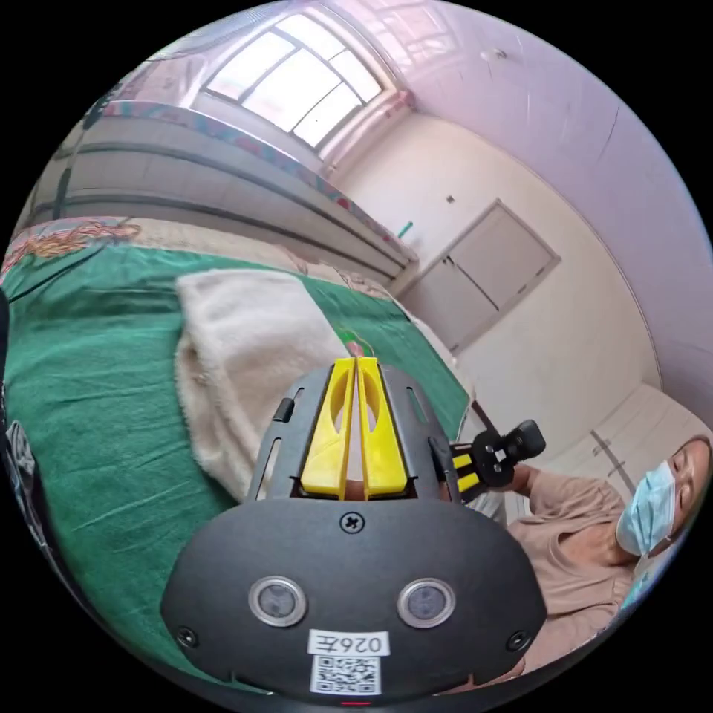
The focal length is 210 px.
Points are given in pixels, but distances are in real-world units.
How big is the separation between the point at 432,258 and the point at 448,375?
213.4 centimetres

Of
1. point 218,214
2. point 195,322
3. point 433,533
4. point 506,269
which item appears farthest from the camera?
point 506,269

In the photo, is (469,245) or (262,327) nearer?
(262,327)

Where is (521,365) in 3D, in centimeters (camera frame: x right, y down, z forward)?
(204.0, 3.9, 216.0)

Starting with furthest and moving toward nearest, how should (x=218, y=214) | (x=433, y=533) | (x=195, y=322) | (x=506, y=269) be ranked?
(x=506, y=269)
(x=218, y=214)
(x=195, y=322)
(x=433, y=533)

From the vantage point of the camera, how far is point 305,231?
131.2cm

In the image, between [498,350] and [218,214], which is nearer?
[218,214]

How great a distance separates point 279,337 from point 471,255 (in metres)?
2.848

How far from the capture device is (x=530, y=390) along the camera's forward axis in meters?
2.110

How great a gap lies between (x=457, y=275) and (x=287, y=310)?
2.696 m

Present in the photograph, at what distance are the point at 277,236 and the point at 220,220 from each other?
0.418 m

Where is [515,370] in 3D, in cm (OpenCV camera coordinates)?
(198.4, 10.4, 220.1)

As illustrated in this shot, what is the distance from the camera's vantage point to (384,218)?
268.9 centimetres

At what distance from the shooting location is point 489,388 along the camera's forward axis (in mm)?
2393

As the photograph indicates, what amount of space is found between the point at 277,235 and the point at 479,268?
2373 mm

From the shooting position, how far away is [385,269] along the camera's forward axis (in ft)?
8.197

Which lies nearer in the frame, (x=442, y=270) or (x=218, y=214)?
(x=218, y=214)

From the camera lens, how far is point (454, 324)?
254.9 cm

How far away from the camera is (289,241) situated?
1303 millimetres

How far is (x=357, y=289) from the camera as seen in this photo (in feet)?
3.373

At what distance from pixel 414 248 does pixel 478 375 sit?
1932 mm

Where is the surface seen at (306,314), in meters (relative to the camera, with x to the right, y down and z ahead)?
(-0.105, -0.096, 0.402)

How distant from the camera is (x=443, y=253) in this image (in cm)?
243.4
